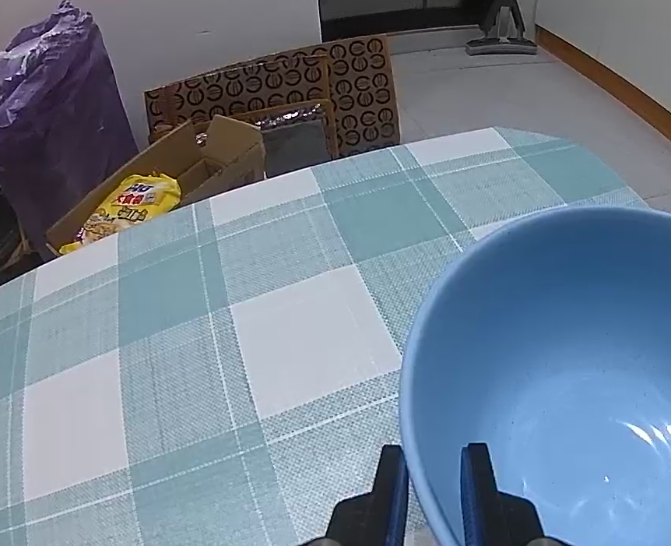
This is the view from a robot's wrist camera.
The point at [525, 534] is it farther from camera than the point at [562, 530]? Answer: No.
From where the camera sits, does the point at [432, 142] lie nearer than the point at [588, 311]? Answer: No.
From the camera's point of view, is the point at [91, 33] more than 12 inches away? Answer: Yes.
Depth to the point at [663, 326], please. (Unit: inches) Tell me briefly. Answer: Estimated at 6.6 inches.
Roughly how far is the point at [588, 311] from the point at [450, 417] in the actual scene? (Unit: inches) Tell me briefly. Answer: Approximately 3.2 inches.
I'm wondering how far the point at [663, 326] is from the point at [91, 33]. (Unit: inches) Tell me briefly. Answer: Around 31.2 inches.
